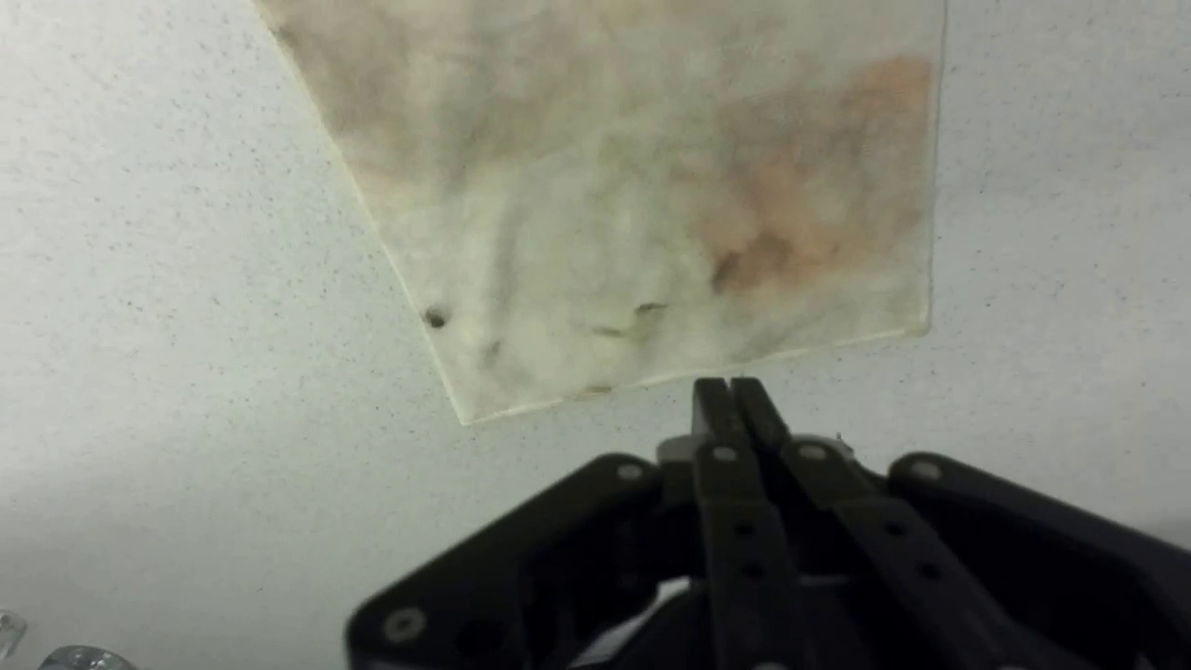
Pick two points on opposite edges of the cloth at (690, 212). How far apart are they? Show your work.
Real span ~ 29.8 cm
Edge pixels: (368, 212), (931, 212)
Apparent span = 931 - 368 = 563 px
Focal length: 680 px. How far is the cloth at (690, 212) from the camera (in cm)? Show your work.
Depth = focal length * real span / apparent span = 680 * 29.8 / 563 = 36.0 cm
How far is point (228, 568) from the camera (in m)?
0.540
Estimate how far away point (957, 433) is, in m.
0.461
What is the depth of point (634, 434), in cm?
45.5
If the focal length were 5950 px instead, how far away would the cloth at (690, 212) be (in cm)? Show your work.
Depth = focal length * real span / apparent span = 5950 * 29.8 / 563 = 314.9 cm
